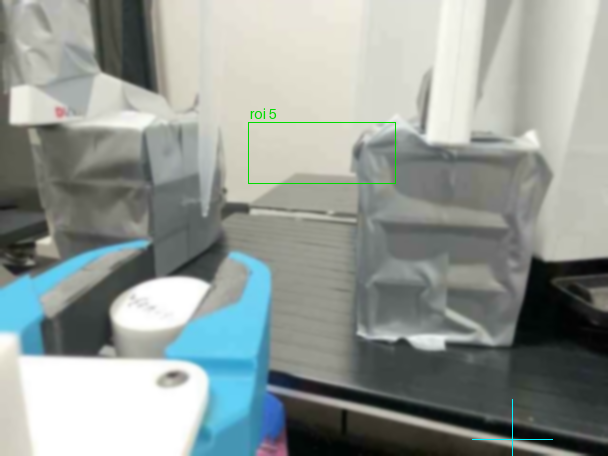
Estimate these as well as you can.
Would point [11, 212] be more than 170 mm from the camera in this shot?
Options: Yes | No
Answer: Yes
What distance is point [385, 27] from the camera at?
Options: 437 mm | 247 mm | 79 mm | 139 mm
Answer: 437 mm
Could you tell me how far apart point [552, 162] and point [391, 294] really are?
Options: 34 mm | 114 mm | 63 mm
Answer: 114 mm
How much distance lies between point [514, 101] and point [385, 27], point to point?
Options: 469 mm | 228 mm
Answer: 228 mm
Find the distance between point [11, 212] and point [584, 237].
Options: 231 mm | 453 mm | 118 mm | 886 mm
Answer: 453 mm
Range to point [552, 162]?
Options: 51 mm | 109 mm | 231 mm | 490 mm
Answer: 231 mm
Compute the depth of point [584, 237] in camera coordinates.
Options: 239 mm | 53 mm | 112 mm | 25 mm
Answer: 239 mm
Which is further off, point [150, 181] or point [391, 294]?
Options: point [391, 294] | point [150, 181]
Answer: point [150, 181]
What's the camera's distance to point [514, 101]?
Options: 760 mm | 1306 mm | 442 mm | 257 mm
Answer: 257 mm
